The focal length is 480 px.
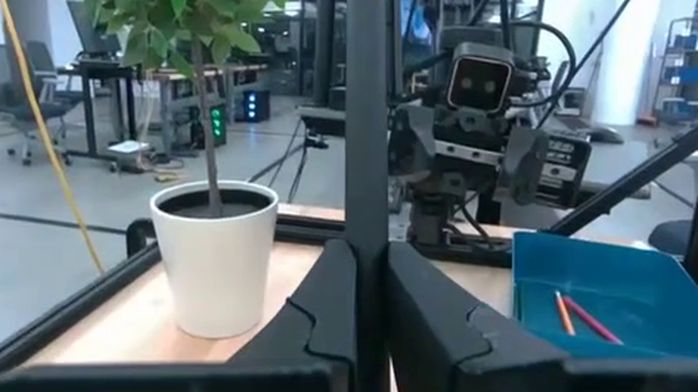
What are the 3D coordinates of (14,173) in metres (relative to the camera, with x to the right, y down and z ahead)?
(-2.876, -0.194, 3.932)

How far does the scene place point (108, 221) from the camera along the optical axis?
9.973ft

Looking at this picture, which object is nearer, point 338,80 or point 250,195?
point 250,195

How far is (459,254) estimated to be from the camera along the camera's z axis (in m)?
0.702

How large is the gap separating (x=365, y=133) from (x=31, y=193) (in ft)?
13.531

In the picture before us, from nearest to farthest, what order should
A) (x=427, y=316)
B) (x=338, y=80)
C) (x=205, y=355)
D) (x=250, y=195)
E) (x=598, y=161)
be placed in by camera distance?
1. (x=427, y=316)
2. (x=205, y=355)
3. (x=250, y=195)
4. (x=598, y=161)
5. (x=338, y=80)

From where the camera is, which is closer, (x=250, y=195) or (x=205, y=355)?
(x=205, y=355)

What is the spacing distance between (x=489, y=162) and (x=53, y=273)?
101.09 inches

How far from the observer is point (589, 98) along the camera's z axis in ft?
17.396

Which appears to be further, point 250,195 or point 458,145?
point 250,195

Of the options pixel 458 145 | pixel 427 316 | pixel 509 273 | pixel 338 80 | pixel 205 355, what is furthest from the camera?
pixel 338 80

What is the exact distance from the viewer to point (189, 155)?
4657mm

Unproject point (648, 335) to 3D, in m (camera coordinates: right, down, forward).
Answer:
(0.333, 0.155, 0.548)

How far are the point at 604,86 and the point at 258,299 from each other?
5634 mm

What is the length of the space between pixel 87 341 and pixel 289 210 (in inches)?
17.25

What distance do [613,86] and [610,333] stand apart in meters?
5.442

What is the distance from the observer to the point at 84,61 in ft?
12.840

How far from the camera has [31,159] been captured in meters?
4.295

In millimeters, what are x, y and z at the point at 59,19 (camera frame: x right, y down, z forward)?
(-3127, -1903, 4933)

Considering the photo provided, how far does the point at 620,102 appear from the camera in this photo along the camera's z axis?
5185 millimetres

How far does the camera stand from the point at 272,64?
573.0cm

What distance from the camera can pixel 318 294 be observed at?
79 millimetres

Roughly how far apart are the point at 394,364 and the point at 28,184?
14.385 ft
